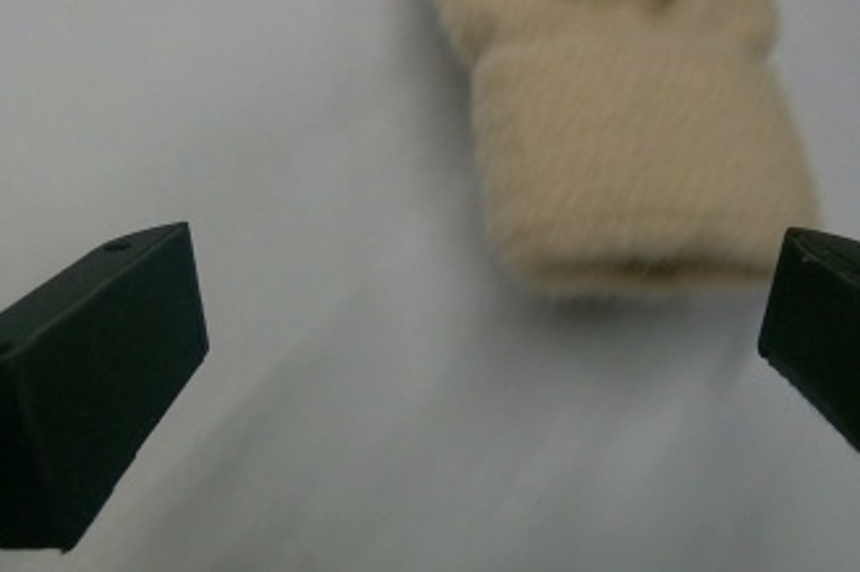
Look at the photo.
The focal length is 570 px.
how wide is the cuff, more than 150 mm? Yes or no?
No.
